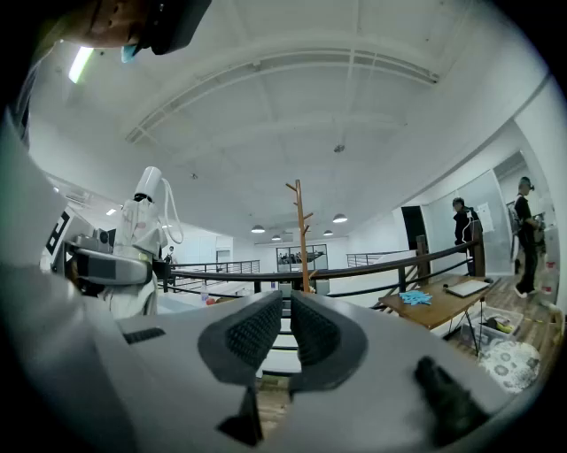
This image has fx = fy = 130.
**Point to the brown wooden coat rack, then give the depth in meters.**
column 303, row 231, 0.89 m

